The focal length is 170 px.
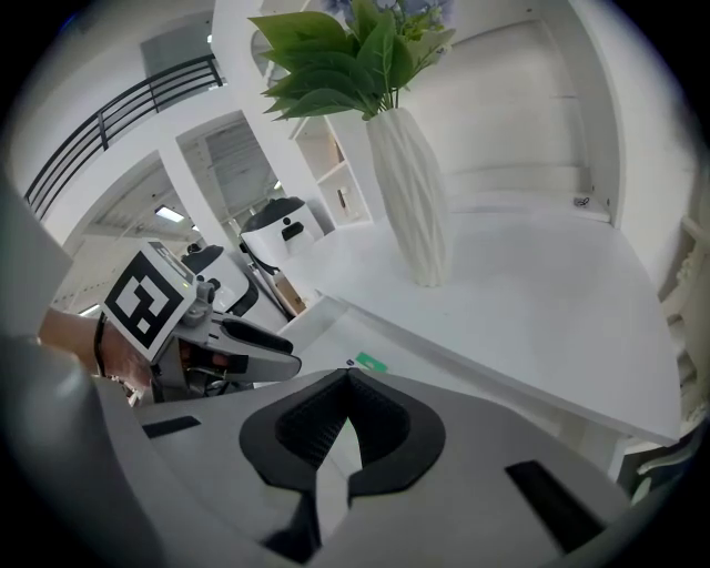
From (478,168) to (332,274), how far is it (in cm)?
58.6

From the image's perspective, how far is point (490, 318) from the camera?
0.144 metres

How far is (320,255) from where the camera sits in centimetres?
59.1

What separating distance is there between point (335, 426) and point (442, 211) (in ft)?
0.681

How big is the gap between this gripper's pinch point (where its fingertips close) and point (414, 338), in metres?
0.106

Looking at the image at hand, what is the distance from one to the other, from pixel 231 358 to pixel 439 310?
22.2 cm

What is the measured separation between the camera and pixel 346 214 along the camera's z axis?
76.0 centimetres

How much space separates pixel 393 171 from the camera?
0.471 feet

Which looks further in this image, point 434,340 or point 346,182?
point 346,182

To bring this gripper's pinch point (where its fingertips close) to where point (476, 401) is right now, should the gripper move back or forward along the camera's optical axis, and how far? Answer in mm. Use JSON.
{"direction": "back", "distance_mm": 49}

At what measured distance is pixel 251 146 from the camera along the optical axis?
2132 millimetres

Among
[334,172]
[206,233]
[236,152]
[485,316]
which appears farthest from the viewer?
[236,152]

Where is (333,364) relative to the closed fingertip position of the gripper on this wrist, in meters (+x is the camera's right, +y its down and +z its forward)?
(-0.039, 0.123, 0.238)

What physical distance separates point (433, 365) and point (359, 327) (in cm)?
19.3

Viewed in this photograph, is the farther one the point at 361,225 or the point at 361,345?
the point at 361,225

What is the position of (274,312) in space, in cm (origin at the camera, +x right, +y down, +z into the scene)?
(-60.5, 21.6, 119.1)

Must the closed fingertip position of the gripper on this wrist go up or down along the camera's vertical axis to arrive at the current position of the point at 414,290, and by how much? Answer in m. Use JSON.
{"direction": "up", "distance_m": 0.044}

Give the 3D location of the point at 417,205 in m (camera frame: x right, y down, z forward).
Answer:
(0.063, -0.078, 0.154)

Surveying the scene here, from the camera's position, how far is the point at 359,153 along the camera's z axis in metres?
0.531

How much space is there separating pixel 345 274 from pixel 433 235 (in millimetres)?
229

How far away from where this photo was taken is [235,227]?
12.618 feet

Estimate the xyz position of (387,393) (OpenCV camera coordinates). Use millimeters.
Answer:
(16, 54, 73)

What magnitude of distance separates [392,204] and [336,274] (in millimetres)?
249

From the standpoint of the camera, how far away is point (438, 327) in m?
0.168

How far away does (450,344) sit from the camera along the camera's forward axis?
146 millimetres

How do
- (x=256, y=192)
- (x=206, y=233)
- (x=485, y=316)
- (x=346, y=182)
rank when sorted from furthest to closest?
(x=256, y=192) → (x=206, y=233) → (x=346, y=182) → (x=485, y=316)

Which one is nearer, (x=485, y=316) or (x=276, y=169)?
(x=485, y=316)
